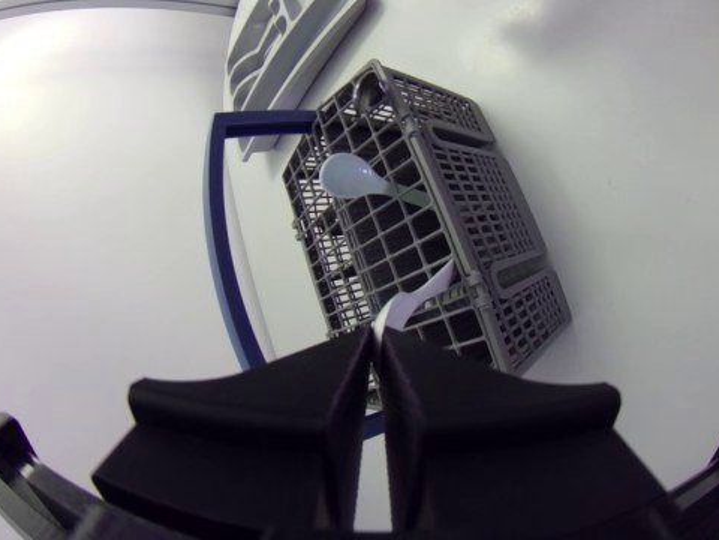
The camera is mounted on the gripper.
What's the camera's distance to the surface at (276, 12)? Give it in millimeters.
Roughly 457 millimeters from the viewpoint.
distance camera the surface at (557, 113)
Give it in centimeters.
20.5 centimeters.
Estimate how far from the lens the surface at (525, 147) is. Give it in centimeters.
I'd say 23.5 centimeters.
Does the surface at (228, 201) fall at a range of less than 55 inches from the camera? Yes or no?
yes
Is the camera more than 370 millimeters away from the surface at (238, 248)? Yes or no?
yes
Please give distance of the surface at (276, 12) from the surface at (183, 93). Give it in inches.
They're about 19.7 inches apart.
